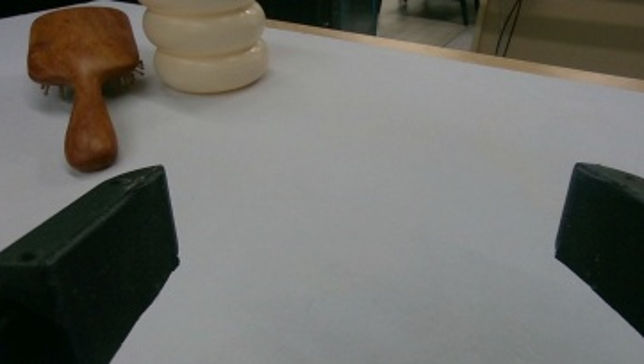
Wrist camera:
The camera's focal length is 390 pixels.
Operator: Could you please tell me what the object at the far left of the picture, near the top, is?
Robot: It is a brown wooden hairbrush.
Operator: How far is the point @ (206, 29) from me, looking through this camera? Answer in centimeters. A rough figure will do. Reply in plain English.
Robot: The depth of the point @ (206, 29) is 31 centimetres.
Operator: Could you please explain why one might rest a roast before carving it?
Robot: Resting lets the juices settle back into the meat so that it stays moist when carved.
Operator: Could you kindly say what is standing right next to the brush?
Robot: A cream-coloured object made of stacked rounded rings is next to the brush.
Operator: What depth would a depth sensor at the camera report for the hairbrush @ (81, 70)? Answer in centimeters. A rough figure will do. Reply in plain English.
Robot: In this image, the depth of the hairbrush @ (81, 70) is roughly 31 centimetres.
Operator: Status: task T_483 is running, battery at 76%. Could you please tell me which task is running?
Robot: The task that is running is T_483.
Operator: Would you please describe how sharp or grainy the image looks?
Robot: Slightly soft and a little grainy.
